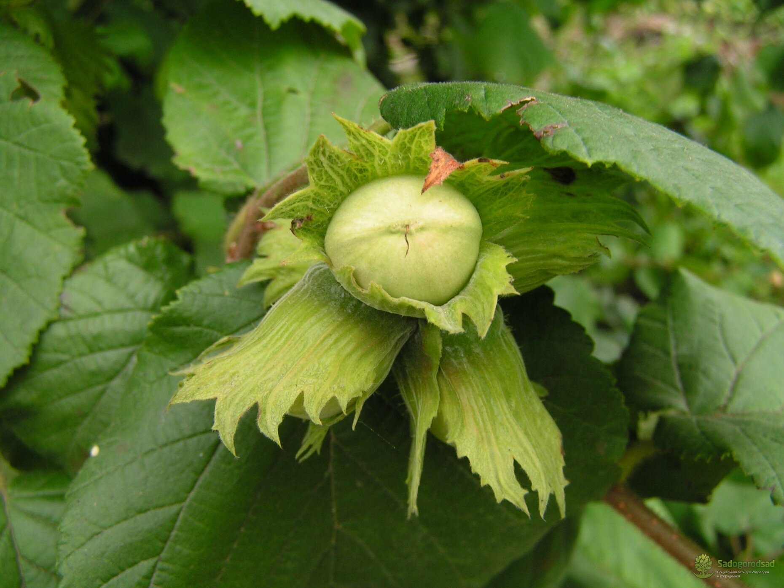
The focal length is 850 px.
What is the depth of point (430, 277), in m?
0.101
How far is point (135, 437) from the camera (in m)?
0.128
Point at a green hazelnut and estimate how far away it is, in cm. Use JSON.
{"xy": [407, 238], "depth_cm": 10.1}
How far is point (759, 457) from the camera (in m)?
0.134
